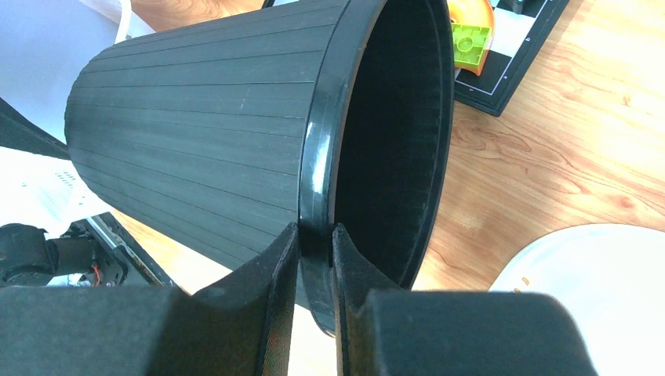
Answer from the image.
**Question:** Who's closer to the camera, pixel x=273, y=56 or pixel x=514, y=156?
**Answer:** Pixel x=273, y=56.

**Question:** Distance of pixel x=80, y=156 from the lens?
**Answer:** About 26.1 centimetres.

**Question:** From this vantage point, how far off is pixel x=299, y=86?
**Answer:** About 14.0 centimetres.

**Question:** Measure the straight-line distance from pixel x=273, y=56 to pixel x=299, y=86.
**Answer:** About 2.6 centimetres.

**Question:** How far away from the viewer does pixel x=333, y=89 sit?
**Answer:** About 12.7 centimetres.

